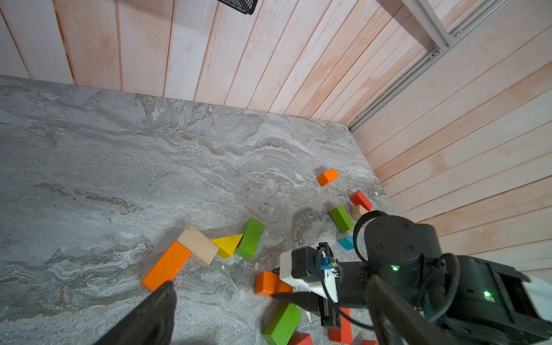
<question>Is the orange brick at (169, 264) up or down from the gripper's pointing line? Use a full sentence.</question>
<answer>To aim directly at the orange brick at (169, 264), the end effector must shift, in its own frame, down.</answer>
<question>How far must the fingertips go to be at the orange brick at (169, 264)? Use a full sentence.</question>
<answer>The orange brick at (169, 264) sits 220mm from the gripper's fingertips.</answer>
